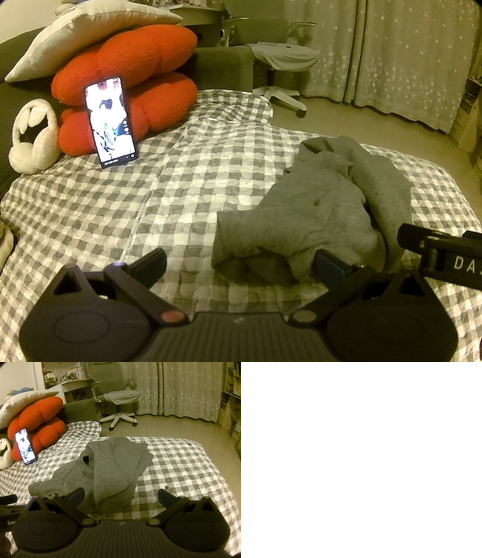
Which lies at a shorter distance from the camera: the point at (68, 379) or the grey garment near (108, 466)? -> the grey garment near (108, 466)
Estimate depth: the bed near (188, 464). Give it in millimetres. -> 271 mm
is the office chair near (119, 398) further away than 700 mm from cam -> yes
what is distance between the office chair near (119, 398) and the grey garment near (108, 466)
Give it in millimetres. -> 1087 mm
